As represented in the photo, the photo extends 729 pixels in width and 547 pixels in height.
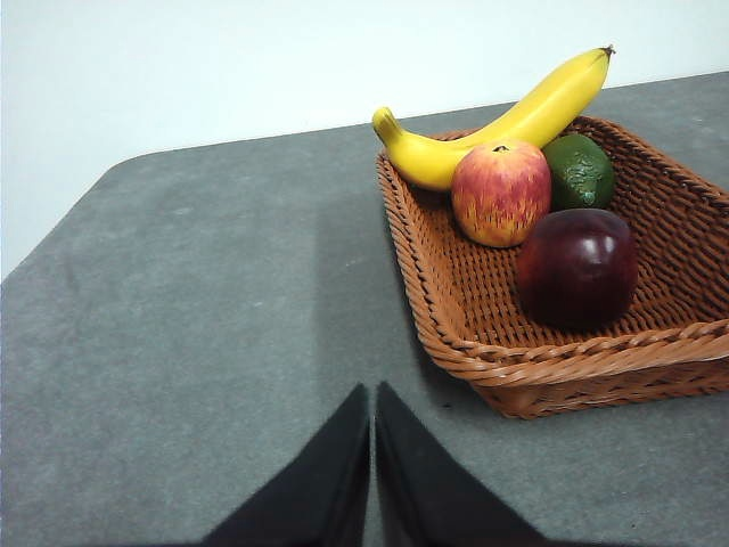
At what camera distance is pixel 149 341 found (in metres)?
0.343

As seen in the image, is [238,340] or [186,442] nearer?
[186,442]

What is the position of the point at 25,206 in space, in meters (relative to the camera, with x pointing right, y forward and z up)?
(-0.475, 0.710, 0.092)

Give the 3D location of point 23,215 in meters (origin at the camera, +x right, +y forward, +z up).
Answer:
(-0.482, 0.717, 0.081)

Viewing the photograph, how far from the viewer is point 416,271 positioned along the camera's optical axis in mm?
267

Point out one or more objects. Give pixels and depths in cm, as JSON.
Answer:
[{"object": "plum", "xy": [578, 268], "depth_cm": 26.6}]

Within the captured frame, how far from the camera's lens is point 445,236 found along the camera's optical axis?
15.61 inches

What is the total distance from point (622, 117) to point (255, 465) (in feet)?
1.882

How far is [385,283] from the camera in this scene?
373 millimetres

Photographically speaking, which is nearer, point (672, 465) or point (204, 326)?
point (672, 465)

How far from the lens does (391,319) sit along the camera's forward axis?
335 millimetres

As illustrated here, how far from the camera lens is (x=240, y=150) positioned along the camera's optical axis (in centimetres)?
66.5

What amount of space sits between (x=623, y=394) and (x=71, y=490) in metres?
0.268

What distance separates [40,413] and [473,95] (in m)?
0.619

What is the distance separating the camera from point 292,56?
25.67 inches

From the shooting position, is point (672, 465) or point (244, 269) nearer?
point (672, 465)

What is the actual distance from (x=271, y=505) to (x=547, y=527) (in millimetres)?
176

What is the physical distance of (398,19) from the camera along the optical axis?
25.39 inches
